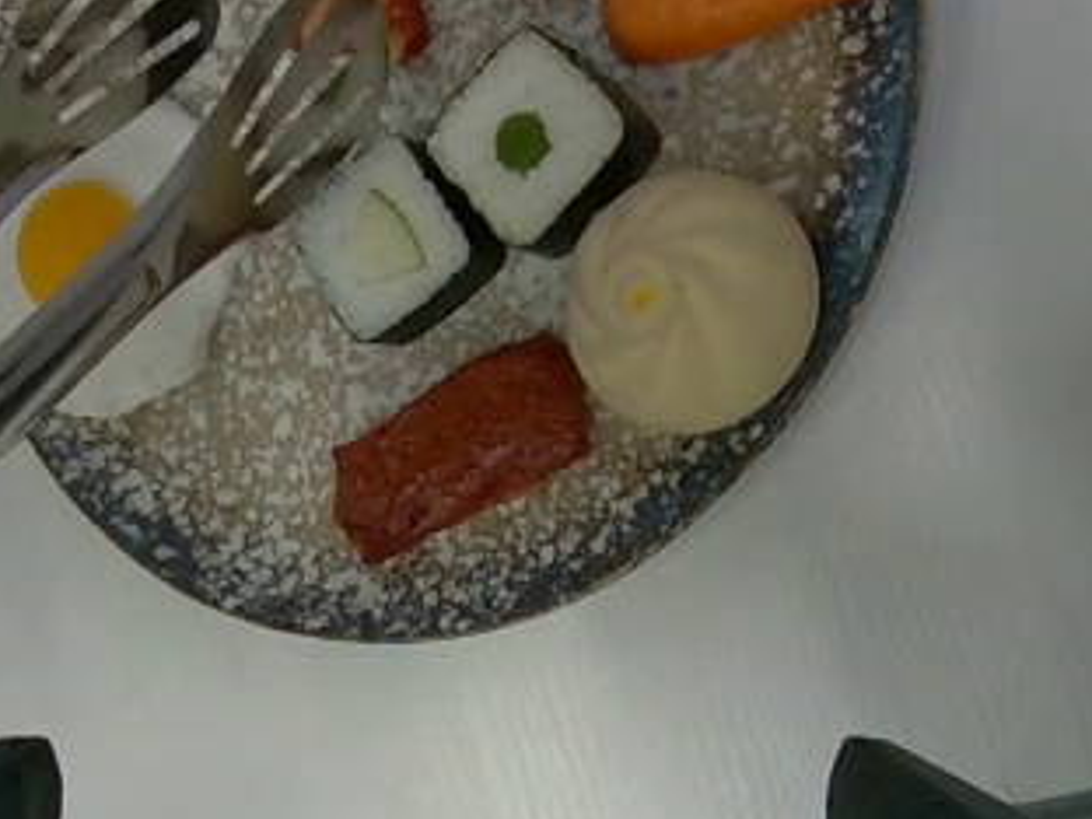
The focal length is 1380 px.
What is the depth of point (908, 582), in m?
0.33
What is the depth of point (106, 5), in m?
0.25
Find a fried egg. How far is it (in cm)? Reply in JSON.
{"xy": [78, 211], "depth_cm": 38.4}
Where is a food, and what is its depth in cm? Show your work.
Pixel: (498, 425)
Edges: (431, 393), (487, 506)
Apparent size = √((487 - 431)² + (506 - 393)²) = 126 px
Real size ≈ 3.2 cm
Depth = focal length · real size / apparent size = 1380 · 3.2 / 126 = 35.0 cm
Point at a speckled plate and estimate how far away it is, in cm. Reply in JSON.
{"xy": [211, 484], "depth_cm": 39.2}
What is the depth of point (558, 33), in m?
0.34
